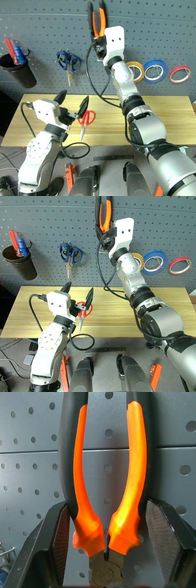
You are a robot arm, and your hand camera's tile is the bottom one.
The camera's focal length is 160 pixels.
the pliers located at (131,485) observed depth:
3.5 inches
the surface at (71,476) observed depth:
3.2 inches
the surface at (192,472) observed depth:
3.9 inches
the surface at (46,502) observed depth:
6.3 inches
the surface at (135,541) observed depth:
3.8 inches
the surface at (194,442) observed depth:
3.8 inches
